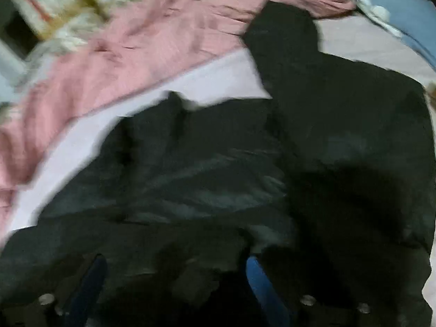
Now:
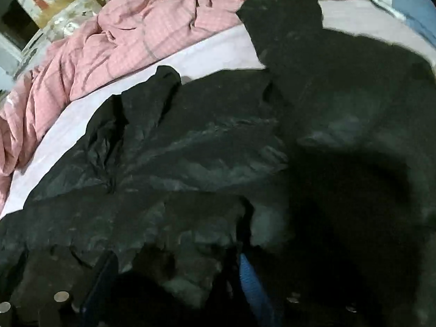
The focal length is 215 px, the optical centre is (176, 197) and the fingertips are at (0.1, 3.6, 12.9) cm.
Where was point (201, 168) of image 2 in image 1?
[210, 194]
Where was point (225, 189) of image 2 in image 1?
[230, 216]
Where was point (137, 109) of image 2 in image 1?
[147, 133]
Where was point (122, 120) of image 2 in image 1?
[132, 144]
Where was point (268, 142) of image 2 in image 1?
[270, 173]
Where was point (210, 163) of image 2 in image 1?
[218, 190]
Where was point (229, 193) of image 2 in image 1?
[232, 224]
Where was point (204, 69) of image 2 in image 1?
[209, 96]
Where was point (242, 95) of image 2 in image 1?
[246, 125]
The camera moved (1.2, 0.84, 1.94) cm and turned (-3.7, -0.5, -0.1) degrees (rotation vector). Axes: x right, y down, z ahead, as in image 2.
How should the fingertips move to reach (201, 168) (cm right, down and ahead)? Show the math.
Same point in image 1: (210, 194)
Lens distortion: too large to triangulate
Depth ≈ 16.3 cm
Right of the camera = (x - centre x) × depth / focal length = (201 - 176) × 16.3 / 215 = 1.9 cm
Down from the camera = (y - centre y) × depth / focal length = (168 - 197) × 16.3 / 215 = -2.2 cm
From the fingertips = (right, down, depth) - fingertips = (1.9, -2.2, 16.3) - (0.1, 3.6, 12.9) = (1.8, -5.8, 3.4) cm
Would closing now pinch that exact spot? no
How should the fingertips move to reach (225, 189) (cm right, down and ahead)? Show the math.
Same point in image 1: (230, 216)
Lens distortion: too large to triangulate
Depth ≈ 14.4 cm
Right of the camera = (x - centre x) × depth / focal length = (225 - 176) × 14.4 / 215 = 3.3 cm
Down from the camera = (y - centre y) × depth / focal length = (189 - 197) × 14.4 / 215 = -0.5 cm
From the fingertips = (right, down, depth) - fingertips = (3.3, -0.5, 14.4) - (0.1, 3.6, 12.9) = (3.2, -4.1, 1.5) cm
Would closing now pinch that exact spot? no
